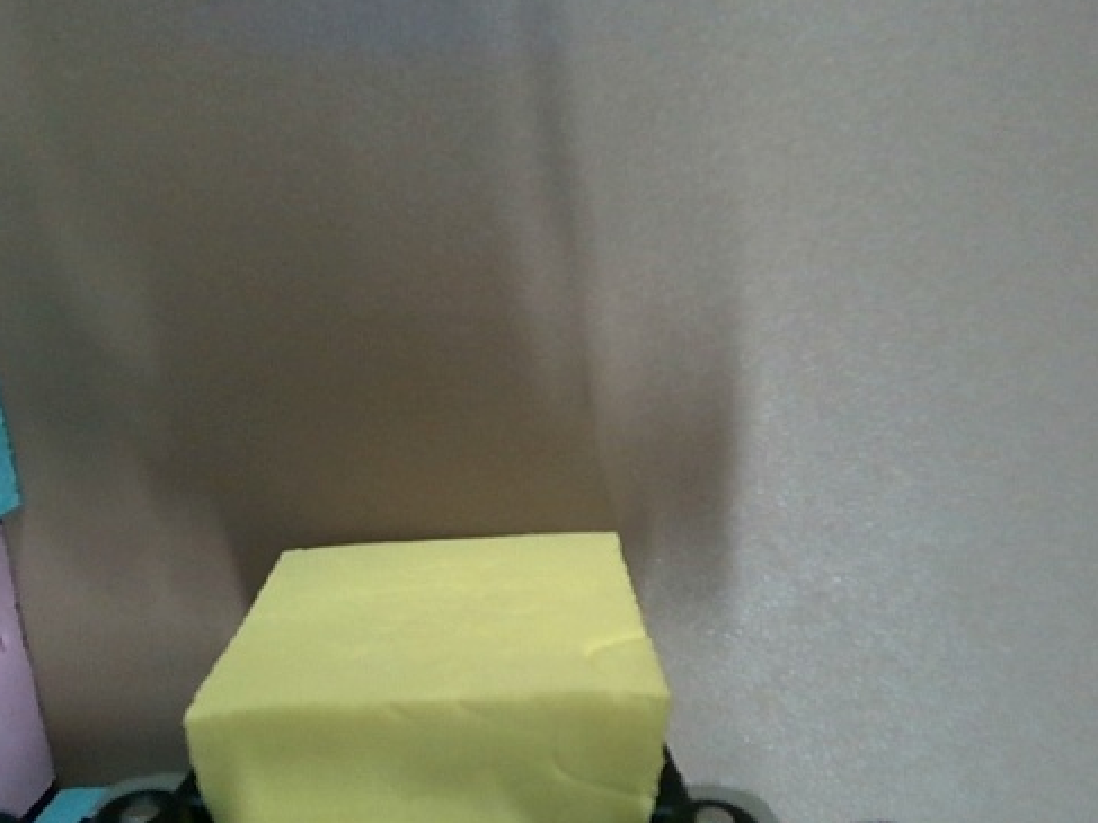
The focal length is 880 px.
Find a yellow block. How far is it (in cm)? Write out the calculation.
Location: (424, 724)
Edges: (190, 748), (661, 748)
Span in pixels = 661 - 190 = 471 px
Actual span ≈ 6.1 cm
Depth = focal length * actual span / span in pixels = 880 * 6.1 / 471 = 11.4 cm
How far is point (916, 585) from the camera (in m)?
0.161
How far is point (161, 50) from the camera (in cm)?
15.0
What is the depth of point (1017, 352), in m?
0.149
